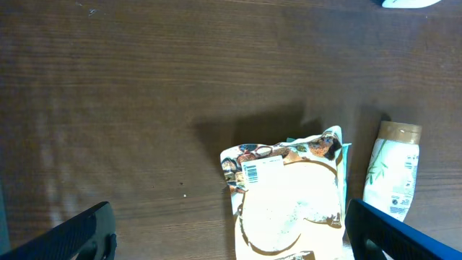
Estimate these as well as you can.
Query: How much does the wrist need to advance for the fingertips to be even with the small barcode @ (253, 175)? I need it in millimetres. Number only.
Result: 158
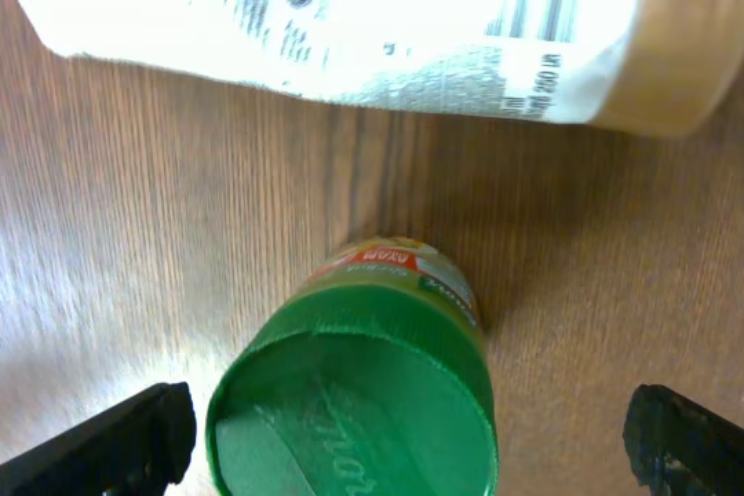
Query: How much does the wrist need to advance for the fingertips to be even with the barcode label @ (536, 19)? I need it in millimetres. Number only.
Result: 49
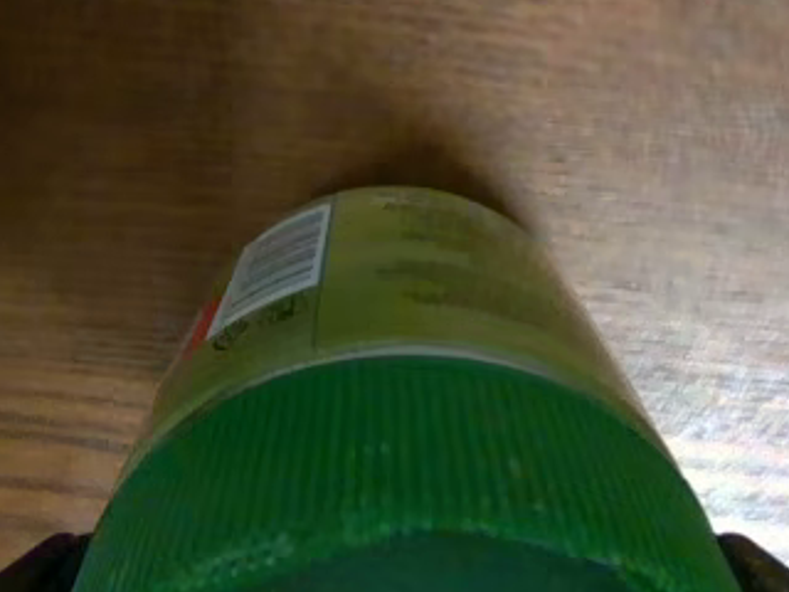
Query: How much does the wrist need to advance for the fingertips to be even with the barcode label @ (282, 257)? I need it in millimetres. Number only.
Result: 27
